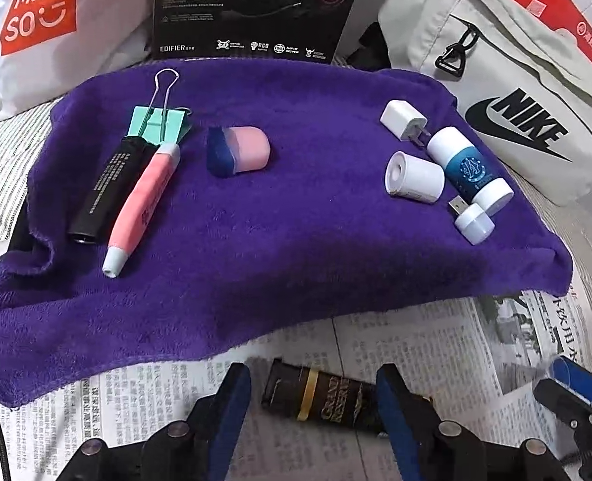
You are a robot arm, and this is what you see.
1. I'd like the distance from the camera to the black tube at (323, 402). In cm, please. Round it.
11 centimeters, roughly.
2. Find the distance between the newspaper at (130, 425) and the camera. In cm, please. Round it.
That's 10 centimeters.
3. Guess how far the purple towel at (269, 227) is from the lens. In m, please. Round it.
It's roughly 0.16 meters from the lens.
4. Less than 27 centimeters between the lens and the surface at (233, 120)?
Yes
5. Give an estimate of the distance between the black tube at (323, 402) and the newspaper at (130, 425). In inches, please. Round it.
3 inches
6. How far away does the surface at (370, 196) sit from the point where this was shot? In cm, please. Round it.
19 centimeters.
